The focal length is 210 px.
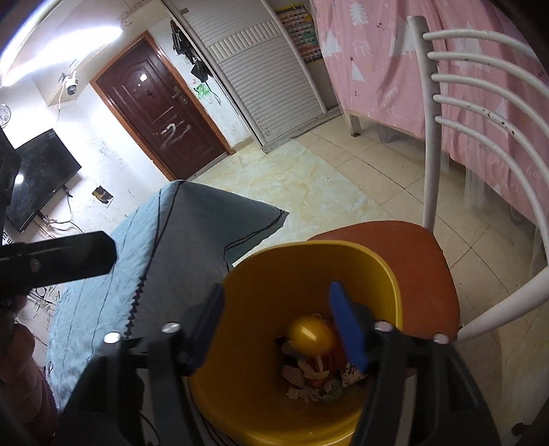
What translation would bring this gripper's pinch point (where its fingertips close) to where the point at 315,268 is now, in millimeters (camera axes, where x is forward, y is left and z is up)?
(136, -51, -7)

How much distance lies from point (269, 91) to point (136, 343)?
2.044 metres

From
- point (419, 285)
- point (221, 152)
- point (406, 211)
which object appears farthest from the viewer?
point (221, 152)

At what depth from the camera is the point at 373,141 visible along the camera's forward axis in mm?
1369

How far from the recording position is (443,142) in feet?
2.188

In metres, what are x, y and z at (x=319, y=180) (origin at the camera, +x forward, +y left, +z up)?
(1.365, -0.296, 0.363)

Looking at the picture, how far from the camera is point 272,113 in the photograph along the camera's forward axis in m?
1.753

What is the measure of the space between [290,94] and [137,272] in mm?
2037

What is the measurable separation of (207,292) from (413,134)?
1179 mm

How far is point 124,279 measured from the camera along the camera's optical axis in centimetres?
16.5

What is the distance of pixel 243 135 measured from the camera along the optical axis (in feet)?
7.840

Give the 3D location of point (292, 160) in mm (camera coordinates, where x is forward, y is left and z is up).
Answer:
(1693, -143, 623)

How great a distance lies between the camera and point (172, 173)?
95.06 inches

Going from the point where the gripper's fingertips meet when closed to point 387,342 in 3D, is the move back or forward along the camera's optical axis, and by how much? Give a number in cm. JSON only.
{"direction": "back", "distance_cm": 6.7}

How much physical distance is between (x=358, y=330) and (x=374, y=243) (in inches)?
16.31

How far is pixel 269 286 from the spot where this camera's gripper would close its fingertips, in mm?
172

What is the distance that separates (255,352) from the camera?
0.293 meters

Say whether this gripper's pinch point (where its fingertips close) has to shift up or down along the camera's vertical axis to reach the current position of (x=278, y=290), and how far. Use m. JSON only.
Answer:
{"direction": "down", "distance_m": 0.046}

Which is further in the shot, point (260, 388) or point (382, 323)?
point (260, 388)

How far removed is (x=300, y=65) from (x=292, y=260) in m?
2.026

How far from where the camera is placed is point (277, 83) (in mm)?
1571

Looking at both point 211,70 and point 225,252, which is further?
point 211,70

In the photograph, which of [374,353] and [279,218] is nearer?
[374,353]

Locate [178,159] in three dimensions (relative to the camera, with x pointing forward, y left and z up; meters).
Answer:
(2.340, 1.210, 0.938)

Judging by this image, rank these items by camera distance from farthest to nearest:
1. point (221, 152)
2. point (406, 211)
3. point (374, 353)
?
1. point (221, 152)
2. point (406, 211)
3. point (374, 353)

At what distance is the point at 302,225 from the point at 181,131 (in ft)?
6.501

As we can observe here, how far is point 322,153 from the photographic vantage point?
155.2 centimetres
